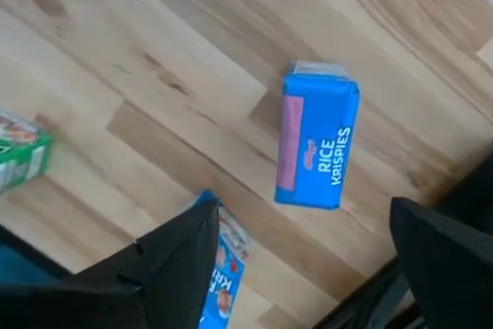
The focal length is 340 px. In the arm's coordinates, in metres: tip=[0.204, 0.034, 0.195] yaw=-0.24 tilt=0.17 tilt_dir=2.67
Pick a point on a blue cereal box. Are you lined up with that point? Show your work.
Blue cereal box: at (320, 98)
Spot straight below the gripper: (319, 140)
Error right in the image ≈ -0.001 m
Error up in the image ≈ 0.021 m
Image right, in the arm's axes = (cos(yaw), sin(yaw)) = (cos(-0.24), sin(-0.24)) = (0.971, -0.238)
Image up, in the arm's axes = (-sin(yaw), cos(yaw)) = (0.238, 0.971)
Move = error right · image right + error up · image up = -0.001 · (0.971, -0.238) + 0.021 · (0.238, 0.971) = (0.004, 0.021) m
Goal = tip + move = (0.204, 0.034) + (0.004, 0.021) = (0.208, 0.055) m
Distance to move = √(0.004² + 0.021²) = 0.021 m
Lined up (within 0.02 m)? 0.021 ≥ 0.02, so no
